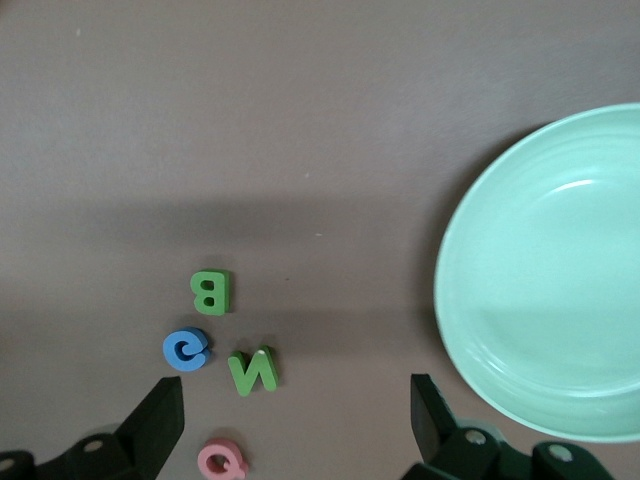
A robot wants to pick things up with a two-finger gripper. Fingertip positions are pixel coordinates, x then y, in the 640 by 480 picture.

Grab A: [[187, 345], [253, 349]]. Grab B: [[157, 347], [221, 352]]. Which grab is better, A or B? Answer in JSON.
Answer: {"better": "B", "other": "finger_hits_object"}

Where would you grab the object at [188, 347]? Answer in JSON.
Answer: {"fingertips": [[162, 320], [215, 373]]}

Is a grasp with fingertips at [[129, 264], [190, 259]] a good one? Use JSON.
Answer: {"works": false, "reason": "misses"}

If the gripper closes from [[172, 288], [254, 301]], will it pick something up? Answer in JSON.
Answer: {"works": true}

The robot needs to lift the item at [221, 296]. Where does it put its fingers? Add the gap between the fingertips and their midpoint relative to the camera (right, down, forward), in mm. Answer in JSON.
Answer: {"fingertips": [[181, 288], [245, 291]], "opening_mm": 46, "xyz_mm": [-76, 34, 271]}

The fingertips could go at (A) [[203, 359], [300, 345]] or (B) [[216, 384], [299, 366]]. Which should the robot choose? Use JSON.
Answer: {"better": "B", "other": "blocked"}

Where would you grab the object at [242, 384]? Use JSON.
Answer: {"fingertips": [[222, 375], [288, 362]]}

